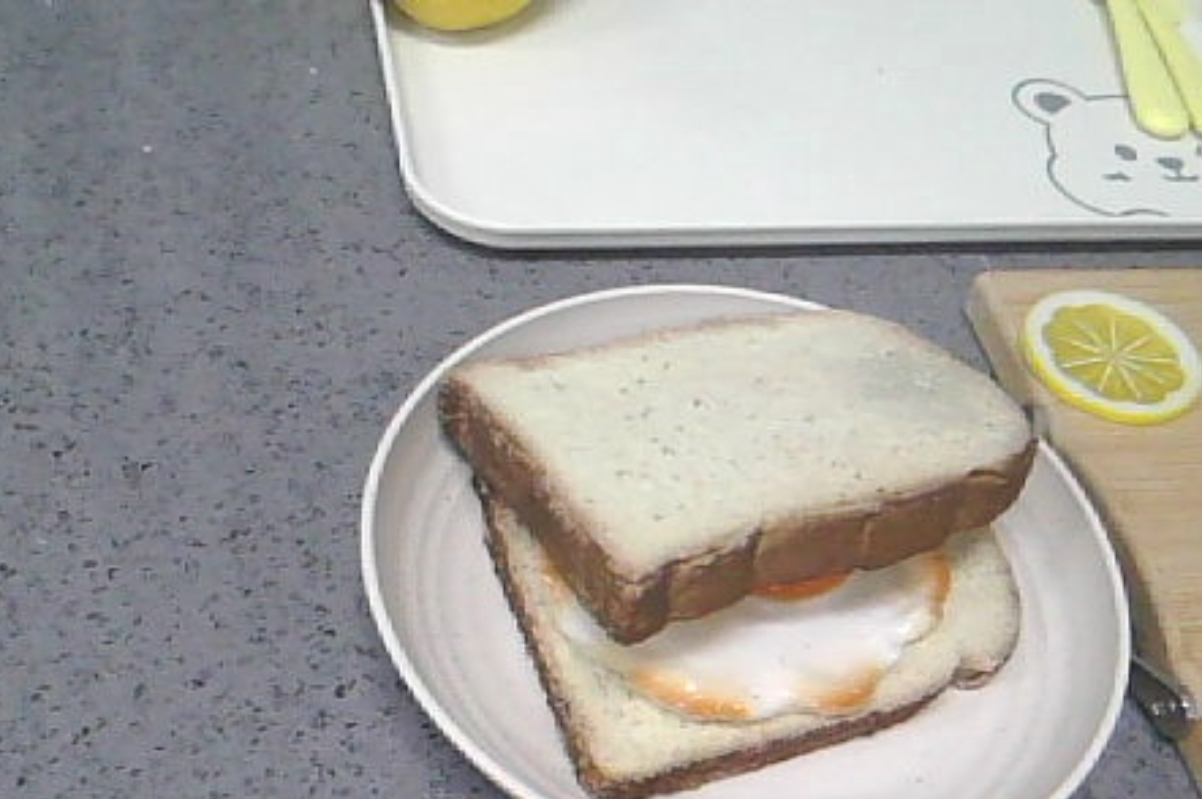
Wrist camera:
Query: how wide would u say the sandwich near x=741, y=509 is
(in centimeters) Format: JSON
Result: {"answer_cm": 14.0}
